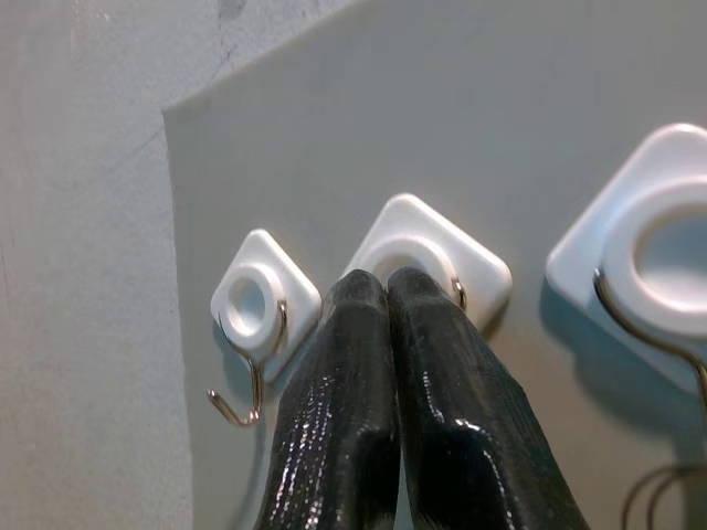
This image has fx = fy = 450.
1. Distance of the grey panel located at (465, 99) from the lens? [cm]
12.7 cm
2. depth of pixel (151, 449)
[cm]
21.7 cm
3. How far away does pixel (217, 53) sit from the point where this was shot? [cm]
19.7 cm
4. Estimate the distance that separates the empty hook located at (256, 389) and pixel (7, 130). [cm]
32.0 cm
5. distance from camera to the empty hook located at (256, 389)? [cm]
17.0 cm
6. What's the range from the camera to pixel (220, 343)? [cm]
18.7 cm
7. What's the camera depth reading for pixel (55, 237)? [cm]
29.0 cm
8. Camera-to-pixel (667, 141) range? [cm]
9.6 cm
